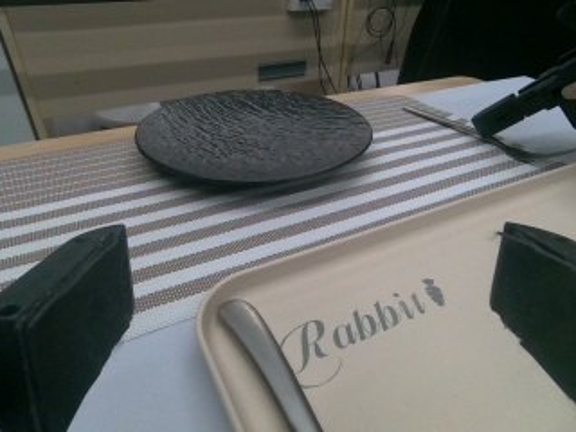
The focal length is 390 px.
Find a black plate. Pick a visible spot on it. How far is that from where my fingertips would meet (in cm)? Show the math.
Where the fingertips would meet: at (302, 241), depth ≈ 11.4 cm
Black plate: at (243, 137), depth ≈ 36.3 cm
Forward = object depth − fingertip depth = 36.3 − 11.4 = 24.9 cm
Right of the fingertips ≈ -3.3 cm
Down from the fingertips ≈ -7.9 cm
Straight-line distance = √(forward² + right² + down²) = √(24.9² + (-3.3)² + (-7.9)²) = 26.3 cm
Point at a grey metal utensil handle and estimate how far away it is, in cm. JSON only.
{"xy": [240, 317], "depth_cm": 18.8}
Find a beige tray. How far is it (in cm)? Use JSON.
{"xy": [438, 373], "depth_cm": 16.9}
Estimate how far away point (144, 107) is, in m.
1.42
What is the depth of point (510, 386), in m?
0.17
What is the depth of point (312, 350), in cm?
17.9
